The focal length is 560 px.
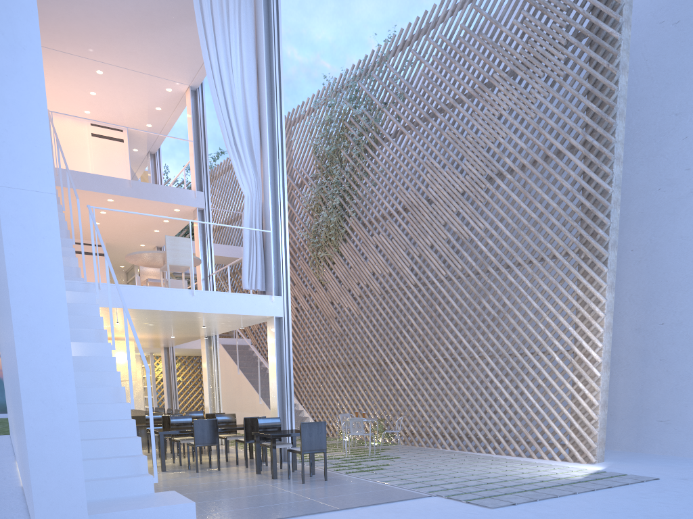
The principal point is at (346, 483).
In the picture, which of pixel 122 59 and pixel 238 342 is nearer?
pixel 122 59

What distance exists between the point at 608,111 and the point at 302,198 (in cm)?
407

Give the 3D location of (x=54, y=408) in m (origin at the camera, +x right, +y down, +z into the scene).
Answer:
(-1.15, -0.29, 2.20)

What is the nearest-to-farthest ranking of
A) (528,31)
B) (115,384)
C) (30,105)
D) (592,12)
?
(30,105) < (115,384) < (592,12) < (528,31)

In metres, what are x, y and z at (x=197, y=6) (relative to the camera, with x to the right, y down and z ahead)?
(-1.09, -3.50, 4.09)

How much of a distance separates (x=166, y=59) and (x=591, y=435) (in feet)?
17.2

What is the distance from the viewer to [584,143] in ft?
14.2

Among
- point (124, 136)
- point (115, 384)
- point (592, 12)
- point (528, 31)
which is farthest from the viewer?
point (124, 136)

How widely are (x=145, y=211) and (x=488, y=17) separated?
149 inches

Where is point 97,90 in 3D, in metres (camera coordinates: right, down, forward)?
(-2.59, -4.09, 5.80)

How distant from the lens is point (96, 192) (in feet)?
17.9

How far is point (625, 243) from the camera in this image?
507 cm

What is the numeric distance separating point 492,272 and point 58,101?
5053 mm

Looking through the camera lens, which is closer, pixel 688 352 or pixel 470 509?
pixel 470 509

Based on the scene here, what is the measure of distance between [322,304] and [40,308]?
5229 mm

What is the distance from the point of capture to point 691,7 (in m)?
4.42

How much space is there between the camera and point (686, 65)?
4493mm

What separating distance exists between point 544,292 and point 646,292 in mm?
1048

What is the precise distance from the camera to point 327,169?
21.4 feet

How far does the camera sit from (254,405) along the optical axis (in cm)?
759

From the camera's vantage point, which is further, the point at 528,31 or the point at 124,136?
the point at 124,136

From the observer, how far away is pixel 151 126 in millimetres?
6595

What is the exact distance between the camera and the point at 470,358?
5305 mm
